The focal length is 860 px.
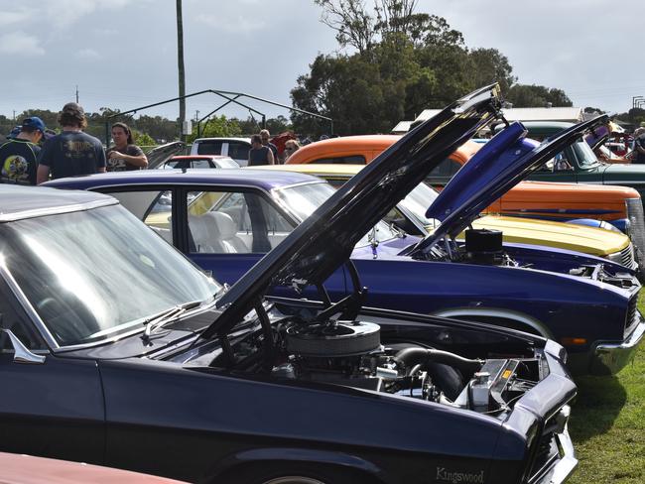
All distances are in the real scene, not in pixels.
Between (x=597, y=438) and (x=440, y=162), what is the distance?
224cm

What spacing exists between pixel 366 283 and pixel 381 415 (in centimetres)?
253

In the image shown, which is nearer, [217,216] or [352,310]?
[352,310]

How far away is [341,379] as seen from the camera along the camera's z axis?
11.1ft

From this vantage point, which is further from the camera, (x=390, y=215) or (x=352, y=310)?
(x=390, y=215)

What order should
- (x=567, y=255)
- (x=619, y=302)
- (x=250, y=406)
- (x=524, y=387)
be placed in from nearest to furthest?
(x=250, y=406) → (x=524, y=387) → (x=619, y=302) → (x=567, y=255)

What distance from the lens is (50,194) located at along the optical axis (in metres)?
3.89

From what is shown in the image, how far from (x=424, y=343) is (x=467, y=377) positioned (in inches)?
14.5

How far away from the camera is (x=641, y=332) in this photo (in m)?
5.46

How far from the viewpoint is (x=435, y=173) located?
10219mm

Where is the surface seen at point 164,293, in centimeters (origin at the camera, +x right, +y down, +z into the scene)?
(-70, 23, 378)

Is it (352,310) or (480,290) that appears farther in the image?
(480,290)

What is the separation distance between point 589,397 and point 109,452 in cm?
397

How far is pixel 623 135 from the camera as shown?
31.3 metres

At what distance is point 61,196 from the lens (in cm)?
389

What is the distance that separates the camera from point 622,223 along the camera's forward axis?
10039mm

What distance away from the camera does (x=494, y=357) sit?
419 centimetres

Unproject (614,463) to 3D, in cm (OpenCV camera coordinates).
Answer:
(162, 123, 475)

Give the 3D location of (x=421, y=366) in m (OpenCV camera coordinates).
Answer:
(0.44, 0.55, 3.80)

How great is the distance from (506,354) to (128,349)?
194 cm

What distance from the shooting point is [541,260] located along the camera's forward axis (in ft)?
21.8

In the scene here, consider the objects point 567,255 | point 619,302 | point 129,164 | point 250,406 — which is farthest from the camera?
point 129,164

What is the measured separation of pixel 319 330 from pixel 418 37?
2439 inches
